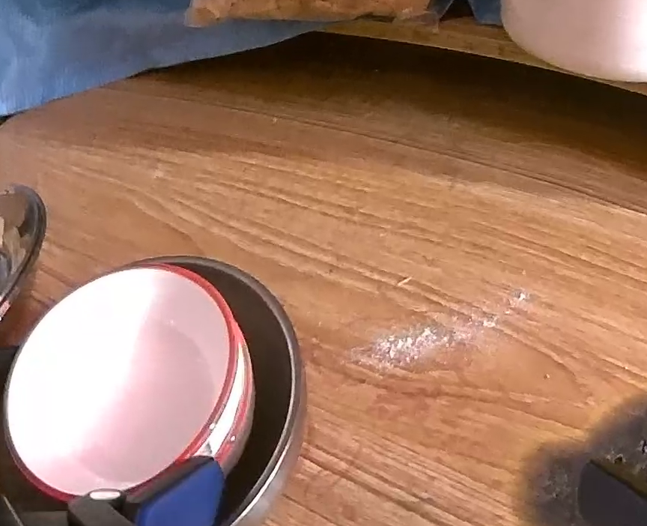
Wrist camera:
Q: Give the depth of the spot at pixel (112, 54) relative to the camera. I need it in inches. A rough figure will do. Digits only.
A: 19
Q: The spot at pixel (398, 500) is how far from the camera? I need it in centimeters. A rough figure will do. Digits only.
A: 18
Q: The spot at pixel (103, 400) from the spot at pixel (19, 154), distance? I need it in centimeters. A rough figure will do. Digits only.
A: 36
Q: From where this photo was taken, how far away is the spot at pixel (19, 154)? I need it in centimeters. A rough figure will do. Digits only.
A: 44
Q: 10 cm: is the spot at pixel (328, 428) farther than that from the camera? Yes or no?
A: yes
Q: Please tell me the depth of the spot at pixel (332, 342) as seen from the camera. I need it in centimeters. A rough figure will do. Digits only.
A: 24
